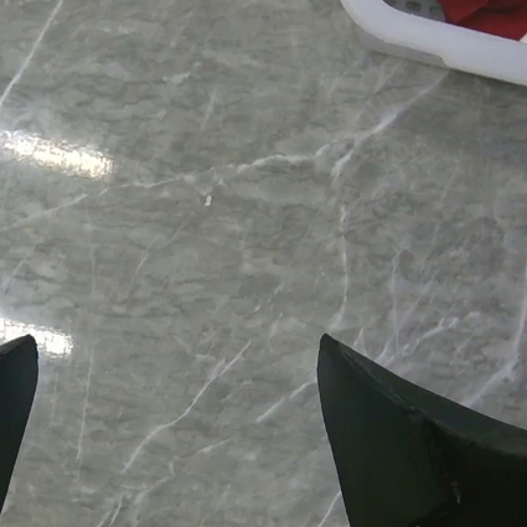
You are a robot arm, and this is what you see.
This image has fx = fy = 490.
How far do the fingertips need to slide left or right to match up with the cloth near (506, 15)? Round it. Around 0.19 metres right.
Looking down the gripper's axis, how far ahead of the tips is the cloth near (506, 15)? Round it. Around 0.23 metres forward.
